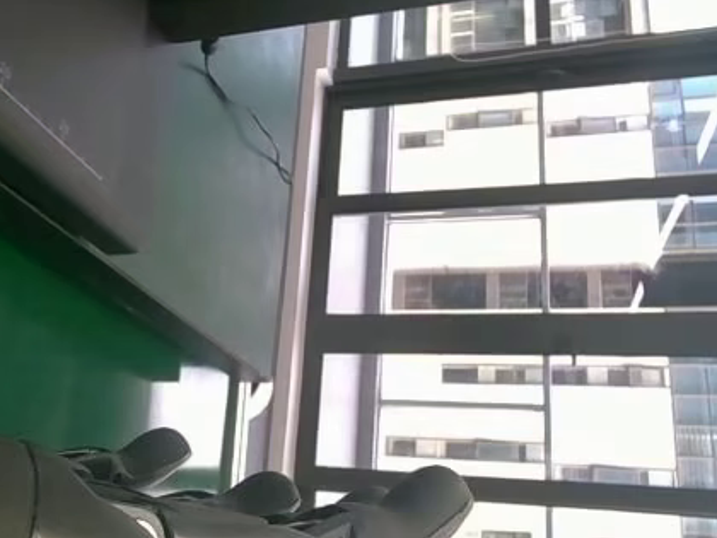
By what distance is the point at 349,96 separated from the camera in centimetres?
405.3

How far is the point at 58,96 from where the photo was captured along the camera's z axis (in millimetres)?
371

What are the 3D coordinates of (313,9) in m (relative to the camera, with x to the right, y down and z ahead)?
(-0.029, -0.160, 0.462)

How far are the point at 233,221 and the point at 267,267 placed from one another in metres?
0.10

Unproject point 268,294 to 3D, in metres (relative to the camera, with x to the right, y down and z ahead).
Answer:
(-0.099, 0.028, 0.795)

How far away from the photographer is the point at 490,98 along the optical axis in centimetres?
395.2

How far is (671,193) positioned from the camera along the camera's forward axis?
3.38 metres

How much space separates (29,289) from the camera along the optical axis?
0.49 m

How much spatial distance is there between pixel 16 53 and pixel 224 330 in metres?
0.37

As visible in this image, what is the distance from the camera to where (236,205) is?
70.5cm

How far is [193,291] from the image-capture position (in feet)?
2.01

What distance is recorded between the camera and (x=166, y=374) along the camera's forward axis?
2.220 feet

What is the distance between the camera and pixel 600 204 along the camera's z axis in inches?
137.82

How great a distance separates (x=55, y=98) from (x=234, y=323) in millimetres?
362

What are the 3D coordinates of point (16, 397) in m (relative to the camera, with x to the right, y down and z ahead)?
(-0.234, 0.087, 0.475)

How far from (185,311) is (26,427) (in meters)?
0.16
